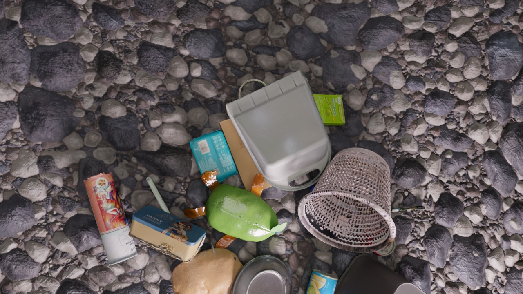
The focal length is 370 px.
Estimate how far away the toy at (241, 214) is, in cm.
94.5
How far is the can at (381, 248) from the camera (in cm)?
98.1
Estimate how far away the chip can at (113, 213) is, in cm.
91.3
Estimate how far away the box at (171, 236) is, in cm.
90.1
